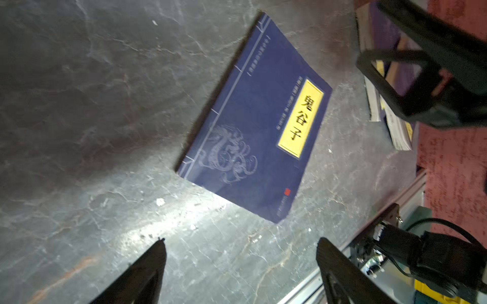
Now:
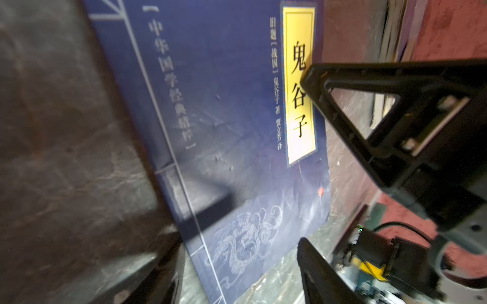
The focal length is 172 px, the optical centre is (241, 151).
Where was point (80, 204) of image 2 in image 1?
[146, 146]
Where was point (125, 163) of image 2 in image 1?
[163, 131]
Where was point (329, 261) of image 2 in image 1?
[350, 254]
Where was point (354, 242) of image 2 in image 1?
[377, 239]
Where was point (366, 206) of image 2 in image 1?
[395, 205]
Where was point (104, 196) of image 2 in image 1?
[155, 145]
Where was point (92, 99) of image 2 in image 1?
[151, 103]
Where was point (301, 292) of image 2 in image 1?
[312, 271]
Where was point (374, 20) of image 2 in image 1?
[343, 32]
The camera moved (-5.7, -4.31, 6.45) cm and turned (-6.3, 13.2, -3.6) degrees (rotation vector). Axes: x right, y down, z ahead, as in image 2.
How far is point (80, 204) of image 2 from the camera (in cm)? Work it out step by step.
In image 1: (146, 146)
Lens distortion: small
Without the rotation = (146, 146) rotated by (6.3, -13.2, 3.6) degrees = (85, 116)
Disparity in y = 116 - 204 = -88 px
Pixels from centre = 116 - 151 = -35 px
Depth = (focal length · move down - pixels from centre · move ahead) / disparity = (172 · (-4.31) - (-35) · 6.45) / (-88) = (-741.32 - (-225.75)) / (-88) = -515.57 / (-88) = 5.9 cm
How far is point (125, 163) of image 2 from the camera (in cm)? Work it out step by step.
In image 1: (163, 131)
Lens distortion: small
Without the rotation = (163, 131) rotated by (6.3, -13.2, 3.6) degrees = (108, 100)
Disparity in y = 100 - 163 = -63 px
Pixels from centre = 100 - 151 = -51 px
Depth = (focal length · move down - pixels from centre · move ahead) / disparity = (172 · (-4.31) - (-51) · 6.45) / (-63) = (-741.32 - (-328.95)) / (-63) = -412.37 / (-63) = 6.5 cm
